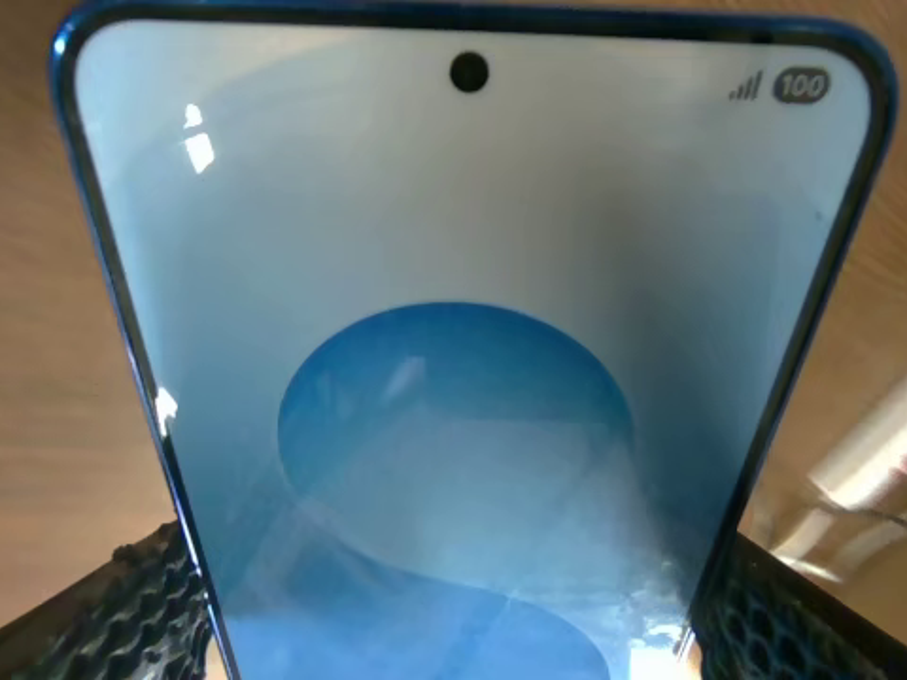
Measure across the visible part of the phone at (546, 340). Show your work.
Physical span ≈ 7.4 cm
Opposite edges: (127, 340), (807, 340)
Span in pixels = 807 - 127 = 680 px
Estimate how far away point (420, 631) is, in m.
0.090
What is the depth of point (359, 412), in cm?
7.1
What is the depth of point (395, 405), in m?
0.071
